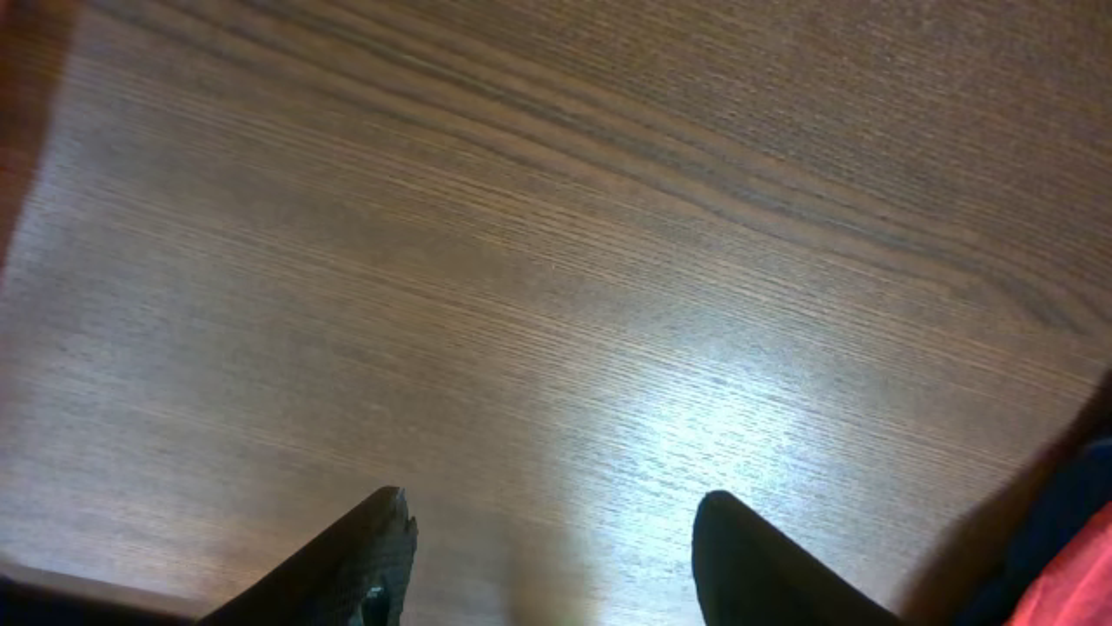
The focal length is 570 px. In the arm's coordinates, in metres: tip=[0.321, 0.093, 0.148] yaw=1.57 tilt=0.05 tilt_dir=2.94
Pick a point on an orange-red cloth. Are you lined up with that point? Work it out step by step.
Orange-red cloth: at (1067, 599)
Spot straight below the gripper: (549, 254)
Gap right in the image ≈ 0.251 m
Gap up in the image ≈ -0.160 m
Image right, in the arm's axes = (cos(yaw), sin(yaw)) = (cos(1.57), sin(1.57)) = (0.001, 1.000)
Image up, in the arm's axes = (-sin(yaw), cos(yaw)) = (-1.000, 0.001)
Move = gap right · image right + gap up · image up = 0.251 · (0.001, 1.000) + (-0.160) · (-1.000, 0.001) = (0.160, 0.251) m
Goal = tip + move = (0.321, 0.093) + (0.160, 0.251) = (0.481, 0.344) m
Distance to move = √(0.160² + 0.251²) = 0.298 m
Lined up (within 0.02 m)? 0.298 ≥ 0.02, so no
